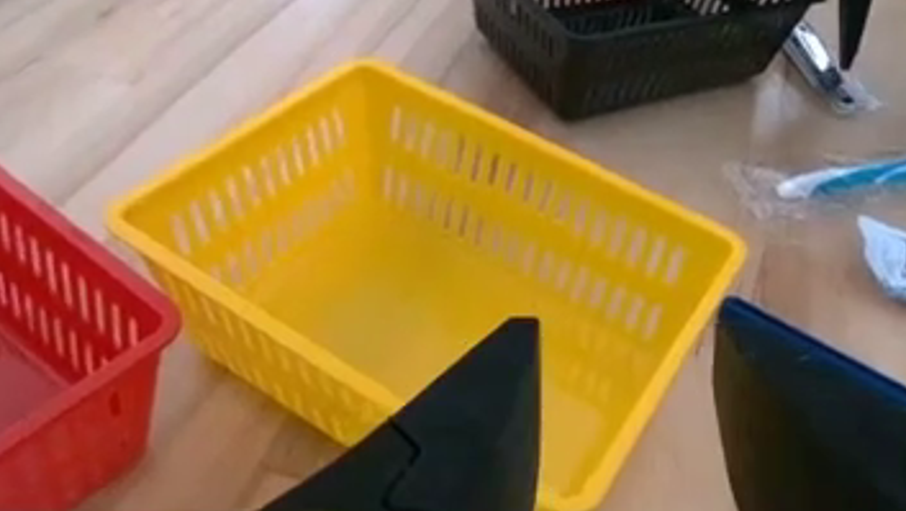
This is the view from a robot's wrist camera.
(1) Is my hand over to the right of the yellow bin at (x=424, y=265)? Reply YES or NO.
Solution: YES
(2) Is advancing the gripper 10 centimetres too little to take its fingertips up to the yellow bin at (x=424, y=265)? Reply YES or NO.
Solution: YES
